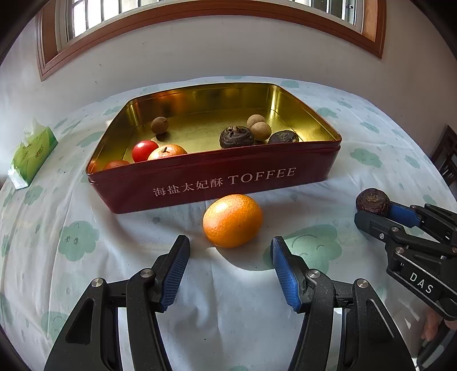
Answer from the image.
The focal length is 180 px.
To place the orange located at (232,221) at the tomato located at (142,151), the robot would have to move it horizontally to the left in the image.
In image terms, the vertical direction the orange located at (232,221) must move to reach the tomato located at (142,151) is up.
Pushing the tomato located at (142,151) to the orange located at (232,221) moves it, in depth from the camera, closer
